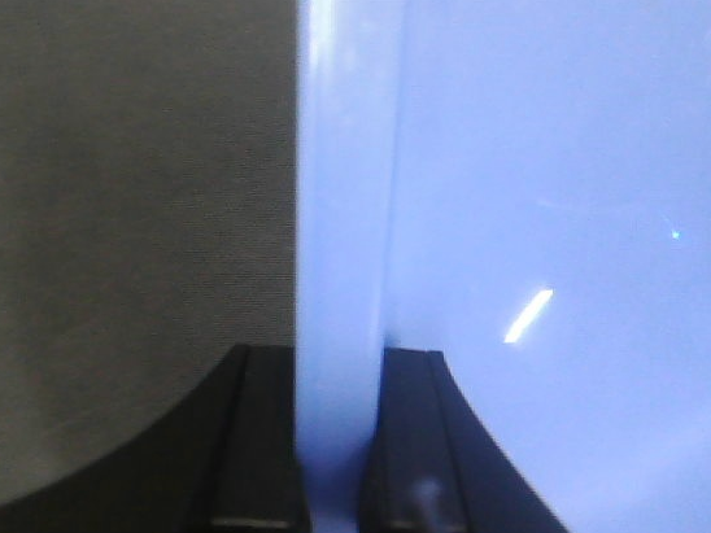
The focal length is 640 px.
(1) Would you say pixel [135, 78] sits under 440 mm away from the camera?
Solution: Yes.
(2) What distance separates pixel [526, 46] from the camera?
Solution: Approx. 155 mm.
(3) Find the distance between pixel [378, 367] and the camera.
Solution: Approx. 95 mm.
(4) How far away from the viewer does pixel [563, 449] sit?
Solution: Approx. 194 mm.
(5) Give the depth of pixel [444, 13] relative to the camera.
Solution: Approx. 156 mm.
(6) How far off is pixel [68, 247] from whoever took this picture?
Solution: Approx. 318 mm.
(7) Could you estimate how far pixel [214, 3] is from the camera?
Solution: Approx. 356 mm.
